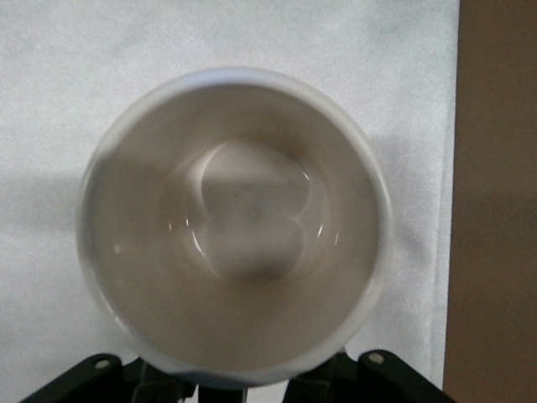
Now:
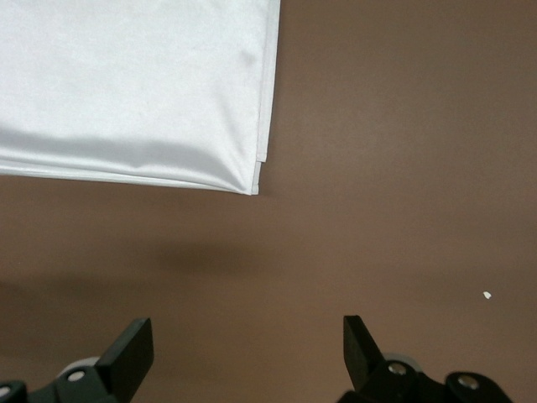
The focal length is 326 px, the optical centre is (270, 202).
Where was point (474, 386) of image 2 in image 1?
on the gripper
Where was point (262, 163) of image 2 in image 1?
out of view
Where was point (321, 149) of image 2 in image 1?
out of view
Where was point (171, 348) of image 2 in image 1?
out of view
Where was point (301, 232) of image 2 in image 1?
out of view
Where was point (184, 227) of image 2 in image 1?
out of view
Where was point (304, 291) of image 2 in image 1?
out of view
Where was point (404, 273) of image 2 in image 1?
out of view
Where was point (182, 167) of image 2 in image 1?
out of view
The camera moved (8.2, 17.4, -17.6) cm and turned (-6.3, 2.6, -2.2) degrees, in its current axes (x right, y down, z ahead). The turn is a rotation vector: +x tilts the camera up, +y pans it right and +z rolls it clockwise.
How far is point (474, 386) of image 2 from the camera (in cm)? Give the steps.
Same point in image 1: it moves with the camera, so can't triangulate
Depth by eye ≈ 9.3 cm
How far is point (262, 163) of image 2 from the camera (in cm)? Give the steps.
Same point in image 1: out of view, so can't triangulate
Depth by eye ≈ 37.8 cm
